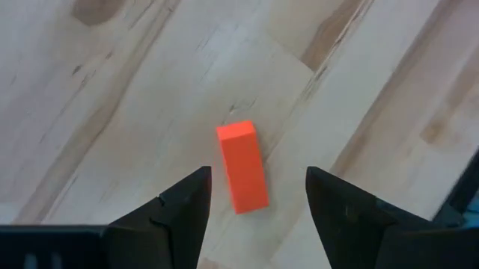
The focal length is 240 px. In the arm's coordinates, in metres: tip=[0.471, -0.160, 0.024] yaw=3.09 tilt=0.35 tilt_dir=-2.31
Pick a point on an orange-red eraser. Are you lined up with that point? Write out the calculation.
Orange-red eraser: pixel (243, 166)
Going straight down, the gripper lands at: (249, 167)
Offset right in the image ≈ -0.003 m
Offset up in the image ≈ 0.001 m
Image right, in the arm's axes = (cos(yaw), sin(yaw)) = (cos(3.09), sin(3.09)) = (-0.999, 0.052)
Image up, in the arm's axes = (-sin(yaw), cos(yaw)) = (-0.052, -0.999)
Move = offset right × image right + offset up × image up = -0.003 × (-0.999, 0.052) + 0.001 × (-0.052, -0.999) = (0.003, -0.001) m
Goal = tip + move = (0.471, -0.160) + (0.003, -0.001) = (0.474, -0.161) m
Length of the move = √(0.003² + (-0.001)²) = 0.003 m
Lined up (within 0.02 m)? 0.003 < 0.02, so yes
